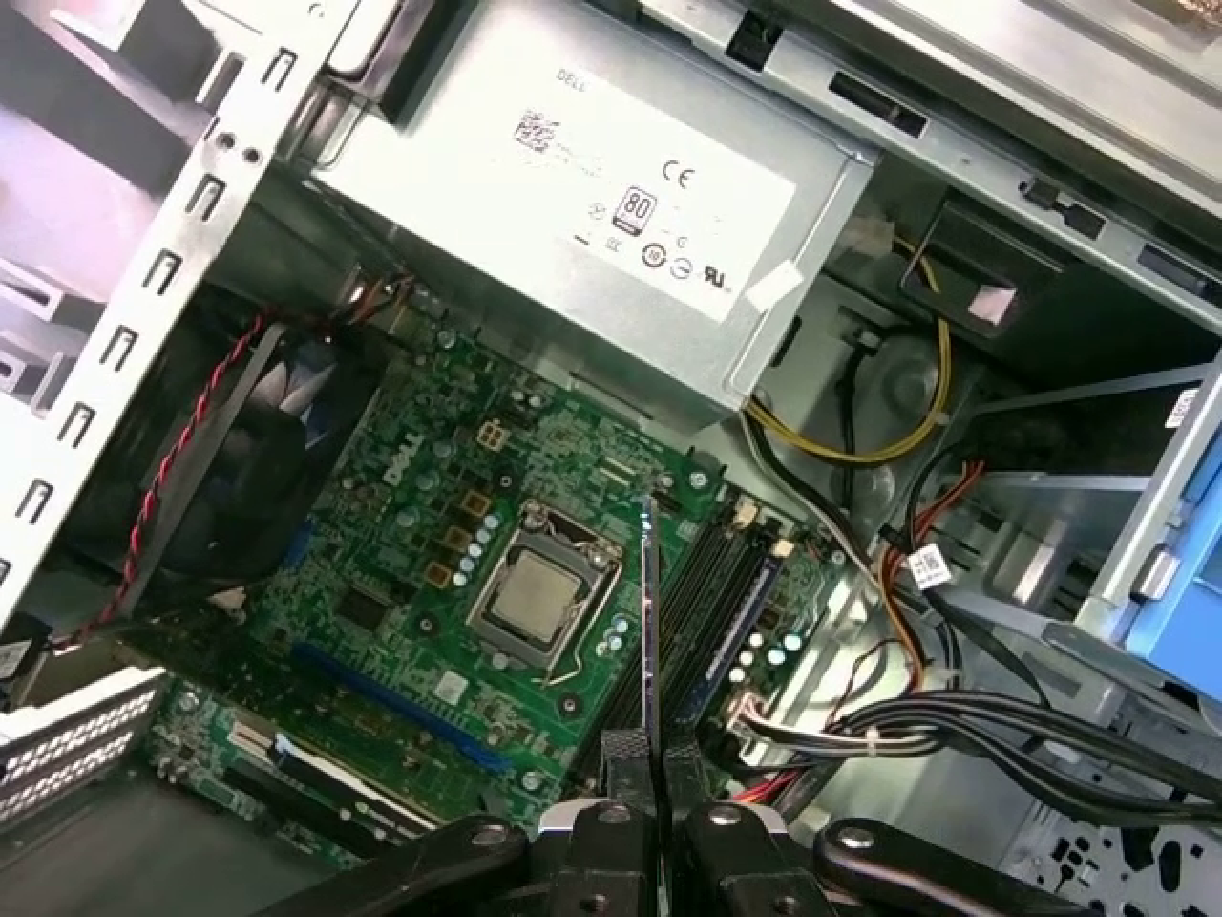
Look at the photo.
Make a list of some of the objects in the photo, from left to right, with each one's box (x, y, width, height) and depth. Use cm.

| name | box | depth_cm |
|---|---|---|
| black cooling fan | [65, 292, 321, 316] | 23.8 |
| green motherboard | [132, 319, 590, 504] | 34.5 |
| silver CPU processor | [468, 501, 154, 171] | 33.9 |
| black cable bundle | [745, 692, 477, 135] | 28.1 |
| black cable bundle | [745, 416, 124, 149] | 33.4 |
| yellow cable | [747, 239, 206, 225] | 29.9 |

